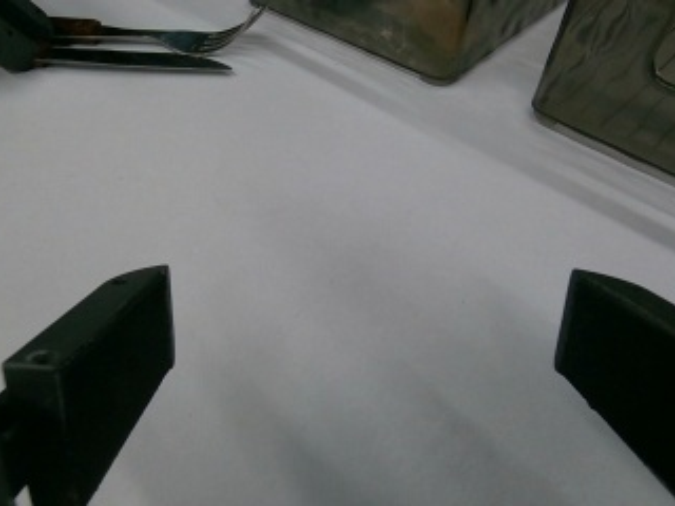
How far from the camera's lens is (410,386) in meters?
0.13

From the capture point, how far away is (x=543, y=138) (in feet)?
0.63

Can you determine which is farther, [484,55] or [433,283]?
[484,55]

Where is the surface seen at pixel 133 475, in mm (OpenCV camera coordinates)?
(-53, 58, 117)

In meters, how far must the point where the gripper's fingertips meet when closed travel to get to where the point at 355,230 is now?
0.05

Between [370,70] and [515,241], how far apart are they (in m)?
0.12

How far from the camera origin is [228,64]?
238 millimetres

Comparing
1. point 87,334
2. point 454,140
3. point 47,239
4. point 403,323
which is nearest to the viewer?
point 87,334

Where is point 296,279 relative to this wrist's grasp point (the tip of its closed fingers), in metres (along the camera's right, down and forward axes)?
(-0.018, 0.002, 0.040)

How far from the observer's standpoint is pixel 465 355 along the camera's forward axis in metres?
0.14

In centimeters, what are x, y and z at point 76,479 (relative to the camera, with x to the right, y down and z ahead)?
(-3.5, 3.1, 6.0)

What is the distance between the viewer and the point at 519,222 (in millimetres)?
165

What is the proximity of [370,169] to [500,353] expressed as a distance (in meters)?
0.09

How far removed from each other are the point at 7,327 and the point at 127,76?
0.15 metres

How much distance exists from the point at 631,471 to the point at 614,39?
136mm

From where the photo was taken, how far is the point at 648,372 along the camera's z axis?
7.5 cm

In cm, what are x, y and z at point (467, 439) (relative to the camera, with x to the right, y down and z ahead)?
(3.4, 4.9, 12.0)

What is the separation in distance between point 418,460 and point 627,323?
6.3 centimetres

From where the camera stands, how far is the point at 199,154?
0.19 m

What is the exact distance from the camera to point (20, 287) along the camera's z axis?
6.09 inches

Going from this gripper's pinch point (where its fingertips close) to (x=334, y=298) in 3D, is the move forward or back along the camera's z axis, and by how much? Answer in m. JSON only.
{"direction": "forward", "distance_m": 0.035}

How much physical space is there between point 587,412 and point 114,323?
11.9 centimetres

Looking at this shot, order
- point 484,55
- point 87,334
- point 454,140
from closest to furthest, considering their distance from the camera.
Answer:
point 87,334 → point 454,140 → point 484,55

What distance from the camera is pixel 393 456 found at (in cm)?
11.8

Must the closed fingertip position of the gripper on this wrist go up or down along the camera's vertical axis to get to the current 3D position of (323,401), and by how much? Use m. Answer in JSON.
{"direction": "down", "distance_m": 0.035}

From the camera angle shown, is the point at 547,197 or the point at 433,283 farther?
the point at 547,197

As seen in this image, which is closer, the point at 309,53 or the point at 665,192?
the point at 665,192
